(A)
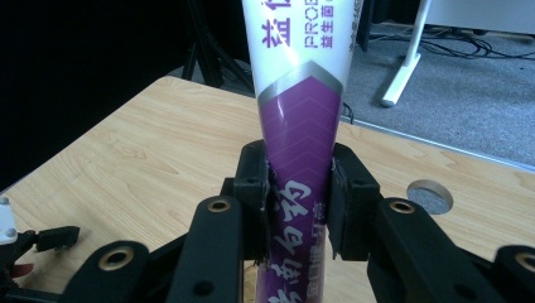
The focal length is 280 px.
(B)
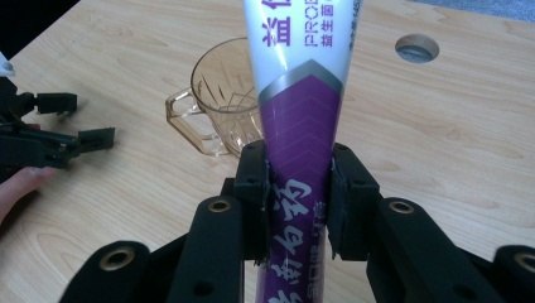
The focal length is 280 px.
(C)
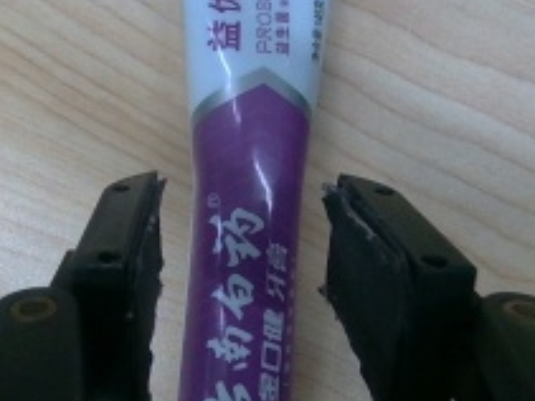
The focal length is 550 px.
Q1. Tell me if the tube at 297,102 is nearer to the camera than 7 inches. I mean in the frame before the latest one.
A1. Yes

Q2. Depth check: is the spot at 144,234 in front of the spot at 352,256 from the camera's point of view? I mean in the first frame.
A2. No

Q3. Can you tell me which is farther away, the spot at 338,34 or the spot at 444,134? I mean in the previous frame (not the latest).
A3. Between the spot at 338,34 and the spot at 444,134, the one lying at greater depth is the spot at 444,134.

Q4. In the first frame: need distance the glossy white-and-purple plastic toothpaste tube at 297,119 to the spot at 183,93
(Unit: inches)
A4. The distance from the glossy white-and-purple plastic toothpaste tube at 297,119 to the spot at 183,93 is 20.0 inches.

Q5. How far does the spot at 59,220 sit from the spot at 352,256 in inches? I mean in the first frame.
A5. The actual distance between the spot at 352,256 and the spot at 59,220 is close to 17.0 inches.

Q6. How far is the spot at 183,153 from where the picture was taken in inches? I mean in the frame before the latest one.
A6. The spot at 183,153 lies at roughly 12.0 inches from the camera.

